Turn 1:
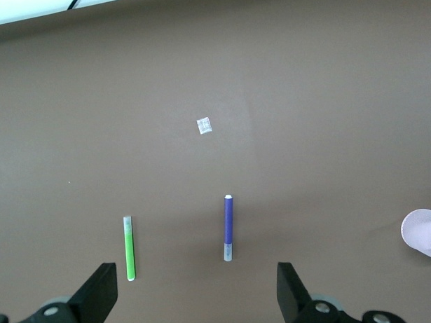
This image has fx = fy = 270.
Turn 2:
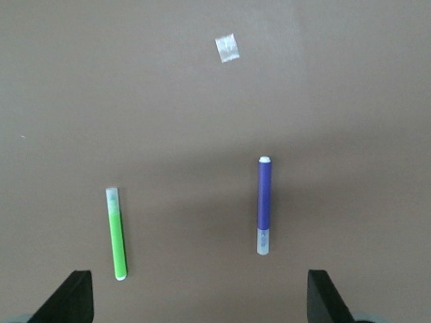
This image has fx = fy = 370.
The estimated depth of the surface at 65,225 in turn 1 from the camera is 22.2 inches.
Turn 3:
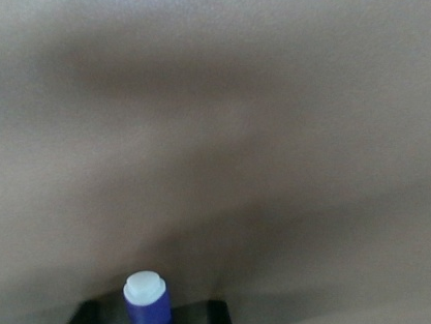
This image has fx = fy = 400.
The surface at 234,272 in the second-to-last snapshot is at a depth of 20.3 inches.
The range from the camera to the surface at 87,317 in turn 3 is 5.6 inches.
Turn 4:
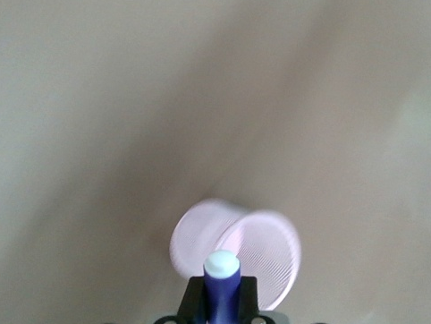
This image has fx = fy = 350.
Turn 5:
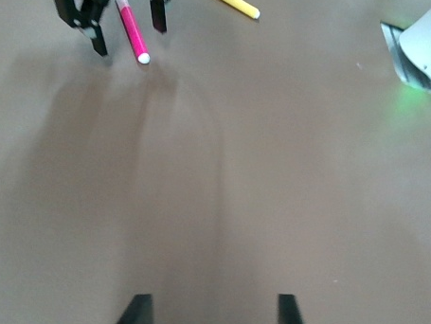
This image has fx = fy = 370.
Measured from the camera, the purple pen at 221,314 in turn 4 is 5.8 inches away.
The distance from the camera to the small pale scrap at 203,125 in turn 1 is 21.4 inches.
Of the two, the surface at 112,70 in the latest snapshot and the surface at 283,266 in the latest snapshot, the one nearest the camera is the surface at 283,266 in the latest snapshot.
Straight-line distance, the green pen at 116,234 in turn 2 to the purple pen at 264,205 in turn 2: 8.2 inches.
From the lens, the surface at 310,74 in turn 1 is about 20.9 inches away.
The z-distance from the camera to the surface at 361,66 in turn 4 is 18.6 inches.
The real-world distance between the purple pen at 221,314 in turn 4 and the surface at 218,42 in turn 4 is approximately 11.7 inches.
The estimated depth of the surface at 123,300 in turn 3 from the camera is 5.8 inches.
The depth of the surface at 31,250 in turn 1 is 22.4 inches.
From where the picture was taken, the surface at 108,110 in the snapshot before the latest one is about 12.8 inches away.
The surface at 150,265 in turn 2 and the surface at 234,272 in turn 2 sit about 4.7 inches from each other.
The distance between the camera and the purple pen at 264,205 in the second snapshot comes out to 19.0 inches.
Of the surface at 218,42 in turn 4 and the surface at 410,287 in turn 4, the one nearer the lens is the surface at 218,42 in turn 4.
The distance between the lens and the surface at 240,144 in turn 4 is 15.3 inches.
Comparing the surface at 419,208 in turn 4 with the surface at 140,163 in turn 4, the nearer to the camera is the surface at 140,163 in turn 4.
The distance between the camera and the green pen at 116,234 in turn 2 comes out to 20.3 inches.
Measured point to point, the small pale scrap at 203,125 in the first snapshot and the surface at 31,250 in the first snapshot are 17.8 inches apart.
